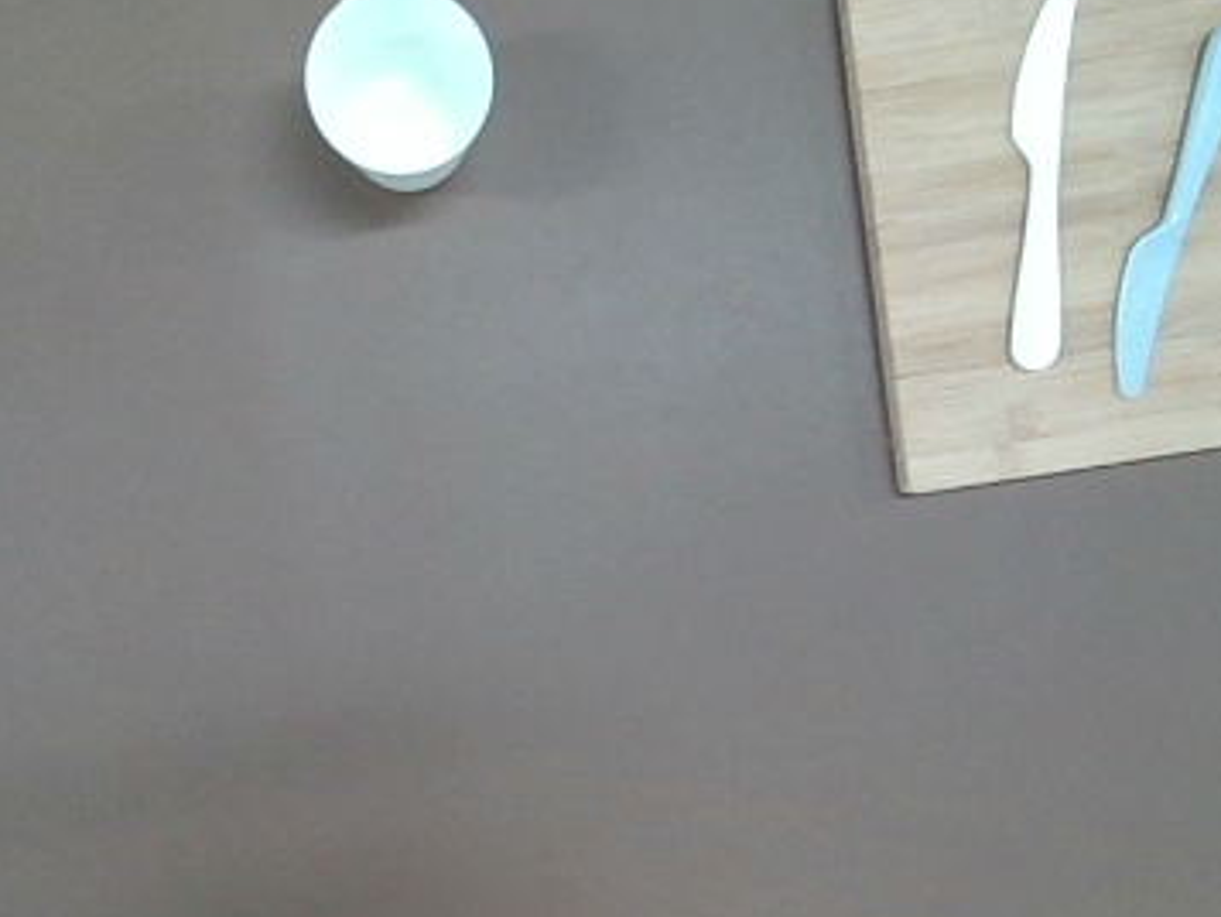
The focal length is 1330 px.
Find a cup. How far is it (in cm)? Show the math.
Location: (398, 66)
Opposite edges: (331, 10), (467, 145)
Size in the image = sqrt((467 - 331)^2 + (145 - 10)^2) = 192 px
Actual size ≈ 7.7 cm
Distance from the camera = focal length * actual size / size in the image = 1330 * 7.7 / 192 = 53.3 cm
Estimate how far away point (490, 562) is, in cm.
64.0
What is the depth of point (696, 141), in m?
0.620
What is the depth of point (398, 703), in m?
0.647
